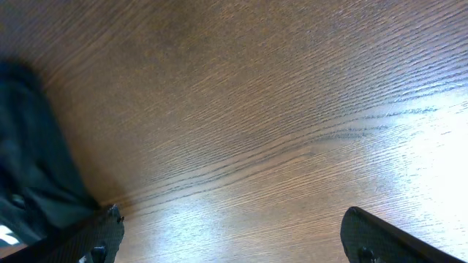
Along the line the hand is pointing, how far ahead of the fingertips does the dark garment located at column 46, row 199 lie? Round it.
15 cm along the approach axis.
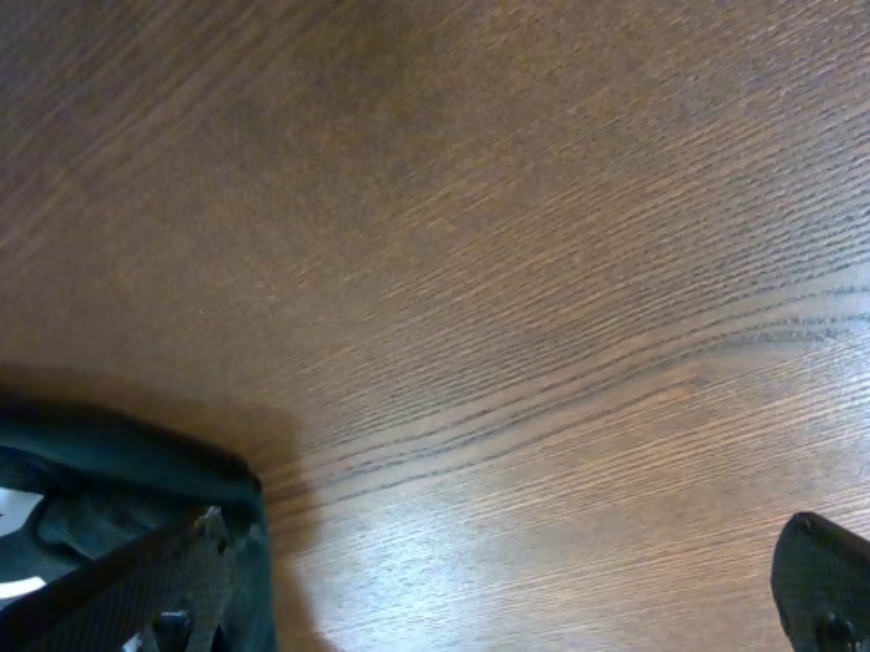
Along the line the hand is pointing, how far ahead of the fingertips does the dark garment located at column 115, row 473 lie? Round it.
16 cm along the approach axis.
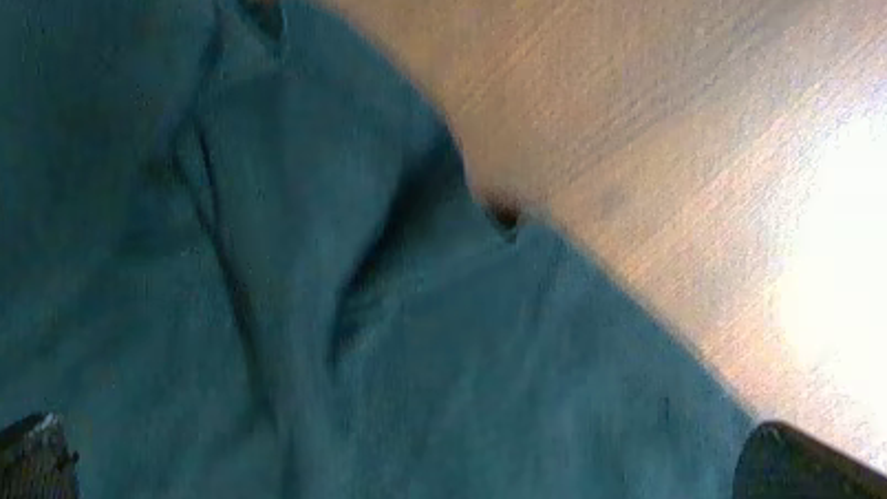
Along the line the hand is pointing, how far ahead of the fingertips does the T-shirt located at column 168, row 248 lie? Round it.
20 cm along the approach axis.
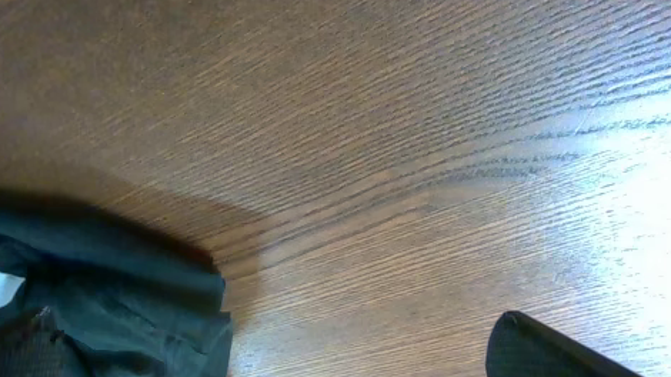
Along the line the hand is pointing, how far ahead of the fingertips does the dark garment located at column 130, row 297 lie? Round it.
14 cm along the approach axis.
